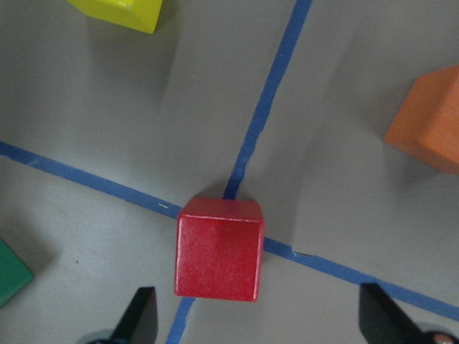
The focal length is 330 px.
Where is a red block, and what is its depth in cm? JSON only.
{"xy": [220, 232], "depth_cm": 18.7}
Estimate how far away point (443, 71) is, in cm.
18.8
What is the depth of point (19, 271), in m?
0.238
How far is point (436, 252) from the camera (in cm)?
23.4
